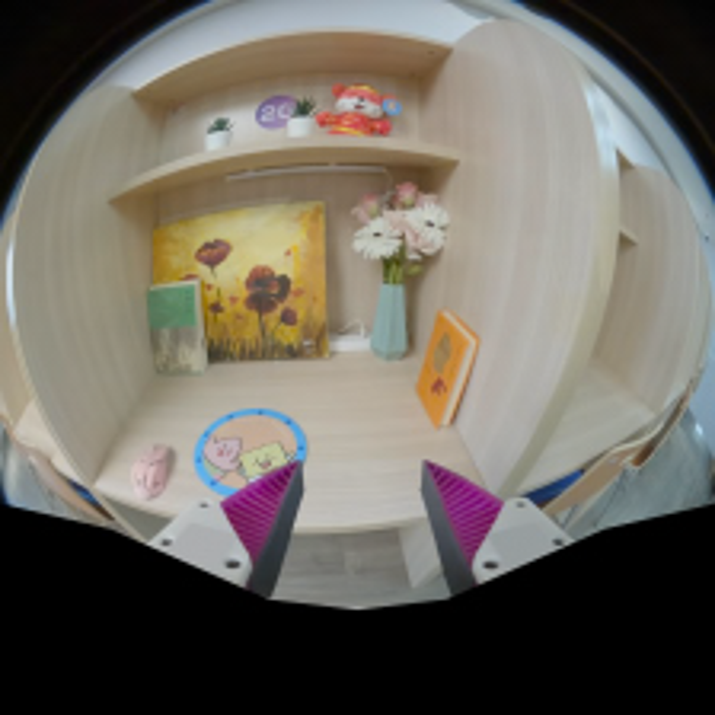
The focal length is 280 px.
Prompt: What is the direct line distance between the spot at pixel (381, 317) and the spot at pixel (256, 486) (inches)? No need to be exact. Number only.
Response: 23

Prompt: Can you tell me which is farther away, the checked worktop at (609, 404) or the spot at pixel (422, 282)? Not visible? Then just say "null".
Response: null

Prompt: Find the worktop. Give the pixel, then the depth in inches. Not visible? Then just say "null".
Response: (336, 448), 19 inches

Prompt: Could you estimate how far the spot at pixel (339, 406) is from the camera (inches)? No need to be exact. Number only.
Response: 23

